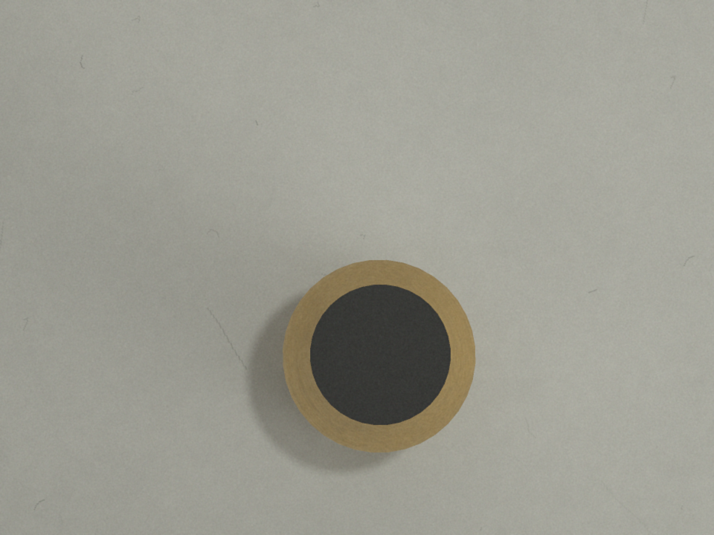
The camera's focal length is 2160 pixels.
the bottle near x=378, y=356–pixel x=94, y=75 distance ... 16 cm
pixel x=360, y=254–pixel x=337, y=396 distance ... 12 cm
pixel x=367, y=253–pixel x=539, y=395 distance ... 6 cm
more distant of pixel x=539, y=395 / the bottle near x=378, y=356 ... Pixel x=539, y=395
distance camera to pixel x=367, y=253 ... 58 cm
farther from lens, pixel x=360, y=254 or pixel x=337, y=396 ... Pixel x=360, y=254
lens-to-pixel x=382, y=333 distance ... 46 cm
